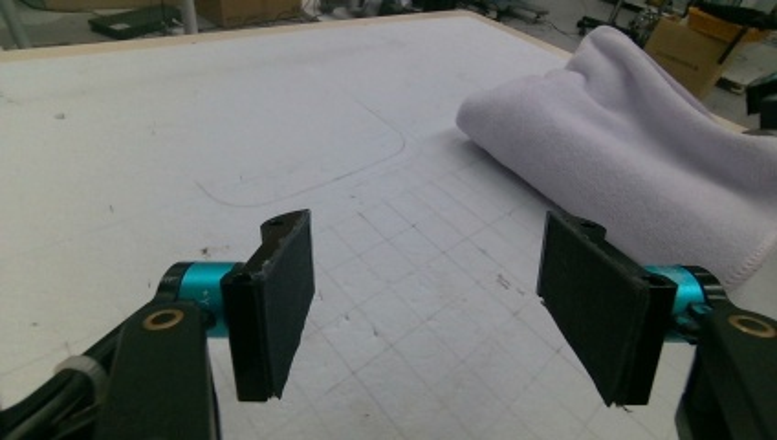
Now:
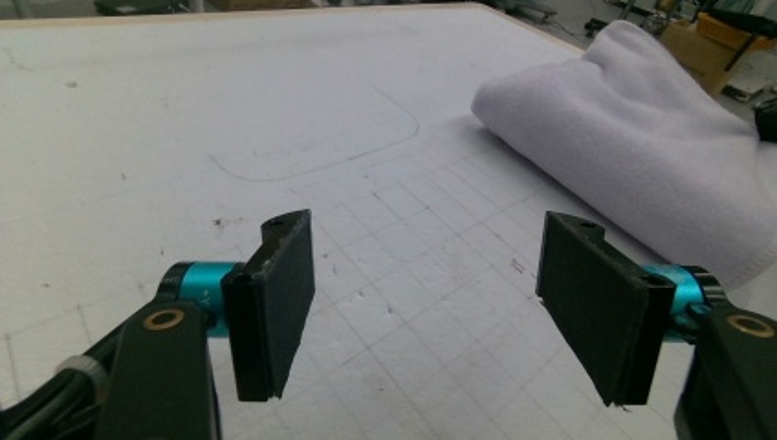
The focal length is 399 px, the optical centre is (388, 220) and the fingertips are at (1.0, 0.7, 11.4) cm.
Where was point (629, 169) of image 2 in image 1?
[606, 186]
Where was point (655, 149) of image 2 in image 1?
[632, 166]
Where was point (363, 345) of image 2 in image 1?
[349, 370]
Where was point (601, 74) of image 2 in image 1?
[584, 84]
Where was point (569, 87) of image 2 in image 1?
[550, 100]
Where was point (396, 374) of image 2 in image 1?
[382, 399]
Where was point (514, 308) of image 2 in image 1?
[499, 326]
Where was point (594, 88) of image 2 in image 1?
[577, 100]
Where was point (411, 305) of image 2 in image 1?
[397, 327]
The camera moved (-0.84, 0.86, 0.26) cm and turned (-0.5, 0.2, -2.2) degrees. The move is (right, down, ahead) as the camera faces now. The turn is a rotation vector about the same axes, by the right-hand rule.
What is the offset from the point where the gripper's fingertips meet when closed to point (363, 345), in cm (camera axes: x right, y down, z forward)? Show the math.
Match in image 1: (349, 370)
Lens distortion: small
Without the rotation = (349, 370) rotated by (0.5, -0.2, 2.2) degrees = (342, 364)
Parallax in x = 342 - 363 = -21 px
Pixels from centre = 342 - 388 = -46 px
Depth = (focal length * move right - pixels from centre * move ahead) / parallax = (399 * (-0.84) - (-46) * 0.26) / (-21) = (-335.16 - (-11.96)) / (-21) = -323.2 / (-21) = 15.4 cm
Right of the camera = (x - centre x) * depth / focal length = (363 - 388) * 15.4 / 399 = -1.0 cm
Down from the camera = (y - centre y) * depth / focal length = (345 - 220) * 15.4 / 399 = 4.8 cm
Offset = (right, down, depth) - fingertips = (-1.0, 4.8, 15.4) - (1.0, 0.7, 11.4) = (-2.0, 4.1, 4.0) cm
Between the fingers? no
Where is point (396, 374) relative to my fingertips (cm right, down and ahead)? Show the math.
Match in image 1: (382, 399)
Lens distortion: small
Without the rotation = (382, 399) rotated by (0.5, -0.2, 2.2) degrees = (374, 394)
Parallax in x = 374 - 396 = -22 px
Pixels from centre = 374 - 388 = -14 px
Depth = (focal length * move right - pixels from centre * move ahead) / parallax = (399 * (-0.84) - (-14) * 0.26) / (-22) = (-335.16 - (-3.64)) / (-22) = -331.52 / (-22) = 15.1 cm
Right of the camera = (x - centre x) * depth / focal length = (396 - 388) * 15.1 / 399 = 0.3 cm
Down from the camera = (y - centre y) * depth / focal length = (374 - 220) * 15.1 / 399 = 5.8 cm
Offset = (right, down, depth) - fingertips = (0.3, 5.8, 15.1) - (1.0, 0.7, 11.4) = (-0.7, 5.1, 3.7) cm
Between the fingers? no
